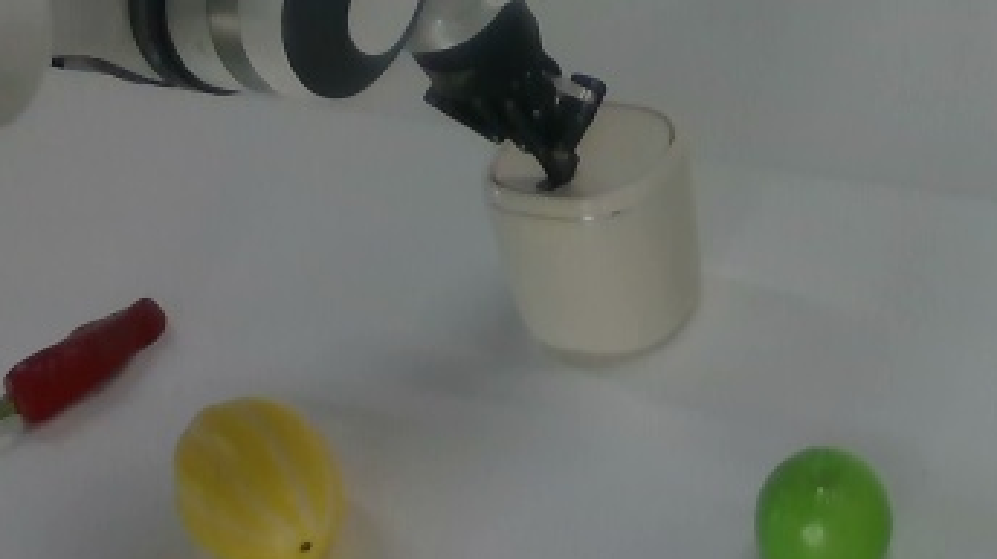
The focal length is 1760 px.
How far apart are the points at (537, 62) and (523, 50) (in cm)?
1.7
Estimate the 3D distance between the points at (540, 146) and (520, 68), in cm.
9.2
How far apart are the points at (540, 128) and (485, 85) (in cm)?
7.5
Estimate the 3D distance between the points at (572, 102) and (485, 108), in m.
0.06
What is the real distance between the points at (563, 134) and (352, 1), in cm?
25.2
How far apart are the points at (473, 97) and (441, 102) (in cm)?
8.0
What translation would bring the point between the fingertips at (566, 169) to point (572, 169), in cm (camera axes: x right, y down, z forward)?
0.5, 0.1, -1.9
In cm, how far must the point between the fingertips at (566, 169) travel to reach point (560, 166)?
2.1
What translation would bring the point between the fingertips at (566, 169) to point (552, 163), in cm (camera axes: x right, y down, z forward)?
-0.7, -0.3, -2.6
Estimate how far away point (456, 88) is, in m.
1.05
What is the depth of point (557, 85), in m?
1.07
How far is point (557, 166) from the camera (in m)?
1.15
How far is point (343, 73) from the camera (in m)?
0.89
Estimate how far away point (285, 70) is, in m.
0.88
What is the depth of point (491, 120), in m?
1.11
